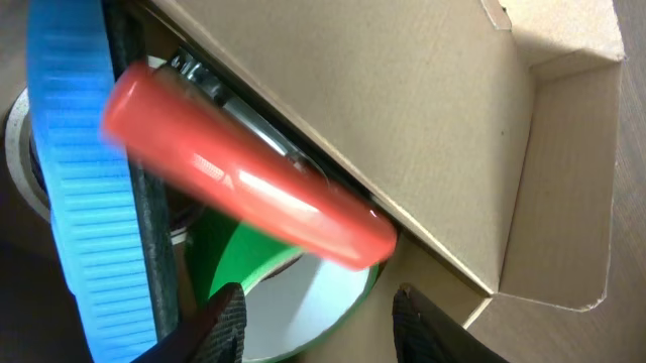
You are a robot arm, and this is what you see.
Question: Which is nearer to the camera, would you say: the spot at pixel column 83, row 129 or the spot at pixel column 487, row 84?
Answer: The spot at pixel column 83, row 129

Question: Where along the depth axis is the spot at pixel column 239, row 280, counting from the camera in millimetres?
Answer: 130 mm

Question: Compare the depth of the spot at pixel column 520, row 274 and the spot at pixel column 39, row 101. Which is farther?
Answer: The spot at pixel column 520, row 274

